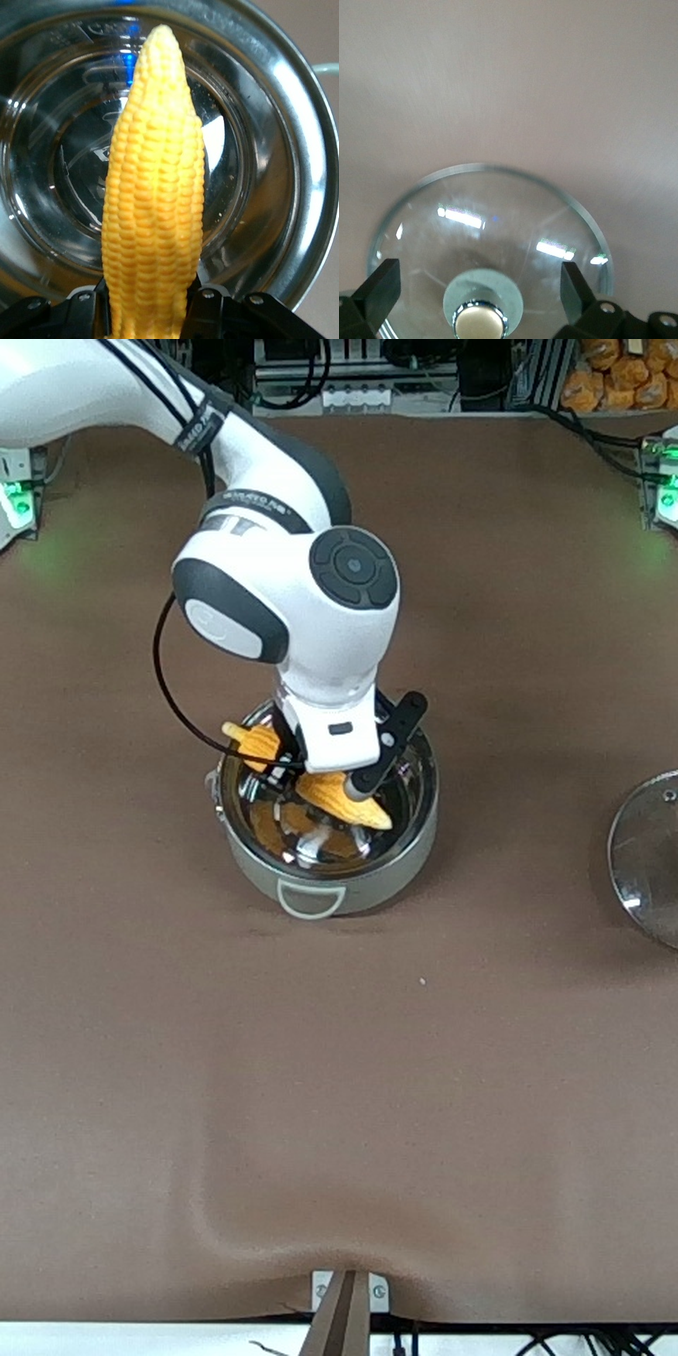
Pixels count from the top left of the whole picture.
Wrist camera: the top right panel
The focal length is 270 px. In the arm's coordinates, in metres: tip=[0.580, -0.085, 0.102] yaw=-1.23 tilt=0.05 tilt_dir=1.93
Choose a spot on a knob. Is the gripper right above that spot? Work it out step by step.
Knob: at (478, 321)
Where the gripper would land: (492, 227)
Gap right in the image ~ -0.008 m
Gap up in the image ~ -0.060 m
Image right, in the arm's axes = (cos(yaw), sin(yaw)) = (cos(-1.23), sin(-1.23)) = (0.334, -0.942)
Image up, in the arm's axes = (-sin(yaw), cos(yaw)) = (0.942, 0.334)
Move = gap right * image right + gap up * image up = -0.008 * (0.334, -0.942) + (-0.060) * (0.942, 0.334) = (-0.059, -0.013) m
Target = tip + move = (0.580, -0.085) + (-0.059, -0.013) = (0.521, -0.098) m
Distance to move = sqrt((-0.059)**2 + (-0.013)**2) = 0.060 m
Lined up (within 0.02 m)? 0.060 >= 0.02, so no
